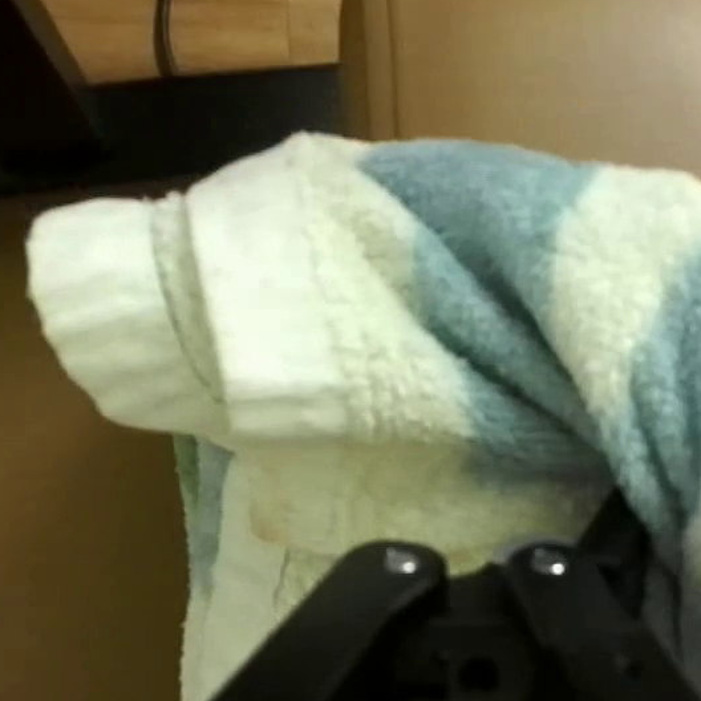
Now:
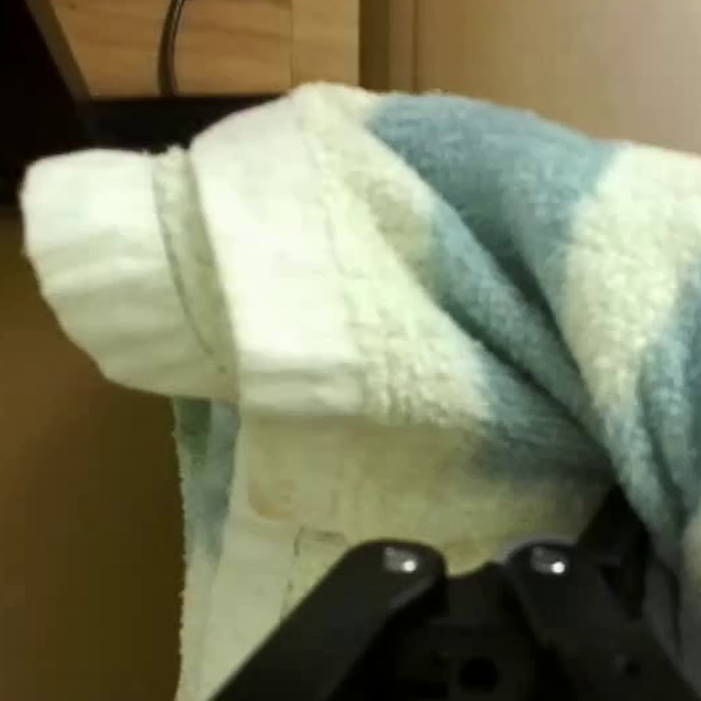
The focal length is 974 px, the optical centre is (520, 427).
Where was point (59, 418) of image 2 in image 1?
[74, 443]
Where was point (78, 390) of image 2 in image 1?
[92, 414]
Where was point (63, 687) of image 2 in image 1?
out of view
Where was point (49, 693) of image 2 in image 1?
out of view
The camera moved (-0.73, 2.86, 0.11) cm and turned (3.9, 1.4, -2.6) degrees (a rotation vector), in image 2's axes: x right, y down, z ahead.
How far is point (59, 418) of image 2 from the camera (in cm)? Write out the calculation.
Match in image 1: (74, 443)
Lens distortion: small
With the camera's turn undone = (74, 443) rotated by (-3.9, -1.4, 2.6) degrees = (42, 489)
Disparity in y = 489 - 418 = 71 px
Pixels from centre = 489 - 427 = 62 px
Depth = (focal length * move down - pixels from centre * move ahead) / disparity = (974 * 2.86 - 62 * 0.11) / 71 = (2785.64 - 6.82) / 71 = 2778.82 / 71 = 39.1 cm
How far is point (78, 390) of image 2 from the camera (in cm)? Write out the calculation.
Match in image 1: (92, 414)
Lens distortion: small
With the camera's turn undone = (92, 414) rotated by (-3.9, -1.4, 2.6) degrees = (62, 460)
Disparity in y = 460 - 390 = 70 px
Pixels from centre = 460 - 427 = 33 px
Depth = (focal length * move down - pixels from centre * move ahead) / disparity = (974 * 2.86 - 33 * 0.11) / 70 = (2785.64 - 3.63) / 70 = 2782.01 / 70 = 39.7 cm
